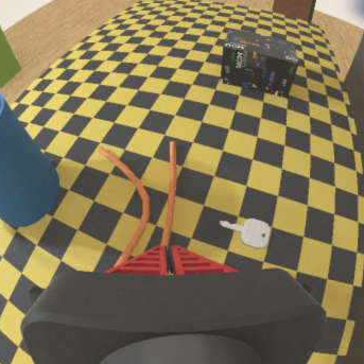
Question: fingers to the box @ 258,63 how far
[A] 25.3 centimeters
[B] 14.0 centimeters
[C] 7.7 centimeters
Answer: A

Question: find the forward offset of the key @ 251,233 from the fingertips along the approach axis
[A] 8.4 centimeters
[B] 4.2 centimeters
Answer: B

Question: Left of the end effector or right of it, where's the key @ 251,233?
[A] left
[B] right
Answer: B

